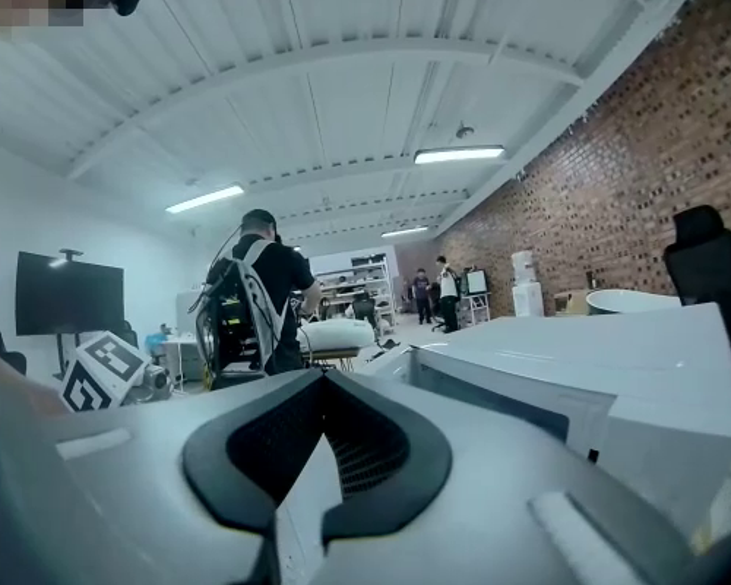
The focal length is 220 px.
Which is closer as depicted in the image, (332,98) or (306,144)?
(332,98)

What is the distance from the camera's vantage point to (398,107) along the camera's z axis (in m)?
1.918

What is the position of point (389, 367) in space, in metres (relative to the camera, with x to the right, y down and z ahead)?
(0.045, 0.136, 0.398)

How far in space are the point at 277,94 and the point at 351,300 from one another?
360.0 cm

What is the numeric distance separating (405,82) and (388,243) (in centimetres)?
289.9

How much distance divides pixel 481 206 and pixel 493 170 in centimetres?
77.5

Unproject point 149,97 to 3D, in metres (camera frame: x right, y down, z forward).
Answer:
(-1.768, -1.650, 0.888)

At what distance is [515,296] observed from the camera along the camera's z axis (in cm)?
303.6

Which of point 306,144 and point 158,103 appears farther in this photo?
point 306,144

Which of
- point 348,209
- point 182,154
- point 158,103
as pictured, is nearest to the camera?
point 158,103

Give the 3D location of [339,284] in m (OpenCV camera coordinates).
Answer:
(-0.495, -0.154, 4.293)

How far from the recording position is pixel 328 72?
134.2 cm

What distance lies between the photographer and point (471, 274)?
4288mm

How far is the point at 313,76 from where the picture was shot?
4.432ft

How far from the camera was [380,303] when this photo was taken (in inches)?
179.90

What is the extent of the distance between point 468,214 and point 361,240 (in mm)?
2403

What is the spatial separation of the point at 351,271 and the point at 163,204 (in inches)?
141.65

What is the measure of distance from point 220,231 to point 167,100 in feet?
11.190

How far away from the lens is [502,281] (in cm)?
386.0

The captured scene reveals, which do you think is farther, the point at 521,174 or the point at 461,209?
the point at 461,209

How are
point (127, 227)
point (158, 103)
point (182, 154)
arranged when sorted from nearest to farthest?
point (158, 103) → point (182, 154) → point (127, 227)

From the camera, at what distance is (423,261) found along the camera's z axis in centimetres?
449.5

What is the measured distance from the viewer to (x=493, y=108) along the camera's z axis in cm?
200.4
